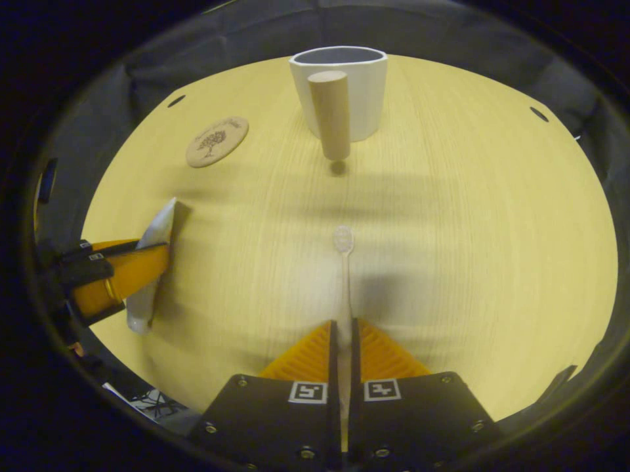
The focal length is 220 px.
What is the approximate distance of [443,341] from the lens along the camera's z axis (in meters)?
0.120

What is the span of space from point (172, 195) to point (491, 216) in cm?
34.0

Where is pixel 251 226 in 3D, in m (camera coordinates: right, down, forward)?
(-0.055, -0.009, 0.175)

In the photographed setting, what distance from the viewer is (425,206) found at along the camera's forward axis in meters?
0.153

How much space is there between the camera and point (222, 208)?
0.187m

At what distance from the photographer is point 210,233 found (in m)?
0.182

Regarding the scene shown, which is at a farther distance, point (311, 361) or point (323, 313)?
point (323, 313)

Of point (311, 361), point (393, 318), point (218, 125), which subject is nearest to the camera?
point (311, 361)

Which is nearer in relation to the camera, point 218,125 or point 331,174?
point 331,174

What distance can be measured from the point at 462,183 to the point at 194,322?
0.290 m

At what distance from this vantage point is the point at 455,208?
0.483ft

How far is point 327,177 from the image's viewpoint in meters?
0.176

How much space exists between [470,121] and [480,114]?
1.64 inches

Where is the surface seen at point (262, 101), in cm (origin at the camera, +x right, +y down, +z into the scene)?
(-8.1, -21.3, 23.3)

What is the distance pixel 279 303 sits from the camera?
153mm

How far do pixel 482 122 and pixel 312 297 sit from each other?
0.309 metres

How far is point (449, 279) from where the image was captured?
133mm

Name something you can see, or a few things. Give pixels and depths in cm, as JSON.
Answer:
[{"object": "desktop", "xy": [479, 249], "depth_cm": 13.4}, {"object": "toothbrush", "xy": [344, 275], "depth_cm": 15.0}]
